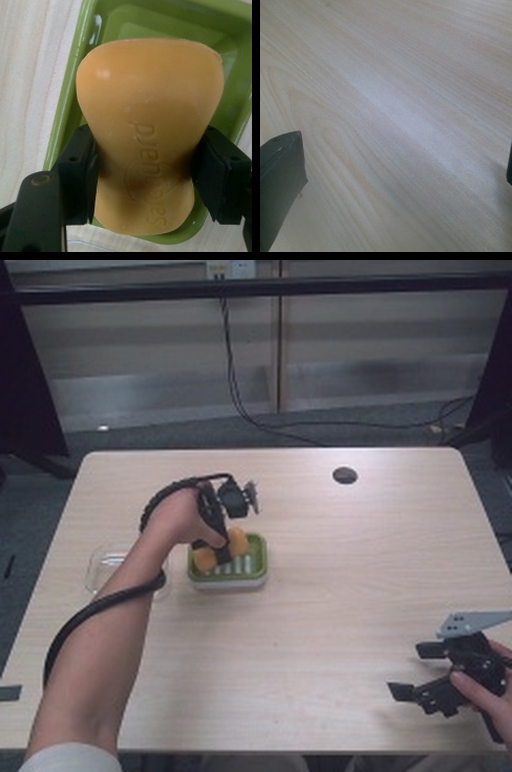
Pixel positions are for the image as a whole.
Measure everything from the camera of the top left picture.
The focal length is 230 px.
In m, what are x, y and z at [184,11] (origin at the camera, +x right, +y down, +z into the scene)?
(0.029, -0.057, 0.113)

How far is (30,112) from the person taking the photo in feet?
0.492

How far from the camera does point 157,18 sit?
4.90 inches

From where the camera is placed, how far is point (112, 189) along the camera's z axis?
0.091m

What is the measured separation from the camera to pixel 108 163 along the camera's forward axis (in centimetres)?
8.7

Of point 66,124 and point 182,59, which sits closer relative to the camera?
point 182,59

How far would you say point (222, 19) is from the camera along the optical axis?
10.8 centimetres

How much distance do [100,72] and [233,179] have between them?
54 mm

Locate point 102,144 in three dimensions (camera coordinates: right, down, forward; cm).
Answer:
(-0.9, 0.7, 8.4)

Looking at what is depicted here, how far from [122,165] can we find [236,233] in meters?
0.131

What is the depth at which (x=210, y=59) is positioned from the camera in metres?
0.073

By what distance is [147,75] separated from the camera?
70 millimetres

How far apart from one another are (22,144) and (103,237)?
0.090 m

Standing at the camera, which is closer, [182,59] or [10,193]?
[182,59]

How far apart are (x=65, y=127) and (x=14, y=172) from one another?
72 mm

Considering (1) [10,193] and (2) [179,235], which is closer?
(2) [179,235]

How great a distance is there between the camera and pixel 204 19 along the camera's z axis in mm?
114

